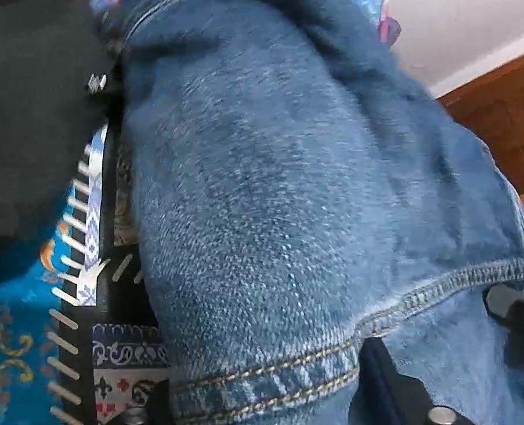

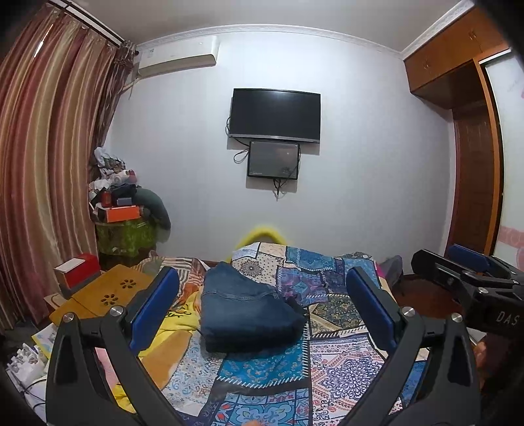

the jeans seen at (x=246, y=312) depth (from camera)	450 millimetres
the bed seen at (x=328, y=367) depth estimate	338 millimetres
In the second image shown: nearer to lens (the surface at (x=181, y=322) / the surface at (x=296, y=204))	the surface at (x=181, y=322)
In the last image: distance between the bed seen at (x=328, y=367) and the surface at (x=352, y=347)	100 millimetres
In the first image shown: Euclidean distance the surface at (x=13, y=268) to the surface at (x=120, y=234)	46 millimetres
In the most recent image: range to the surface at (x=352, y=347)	394 millimetres
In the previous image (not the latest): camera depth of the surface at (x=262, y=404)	68 millimetres
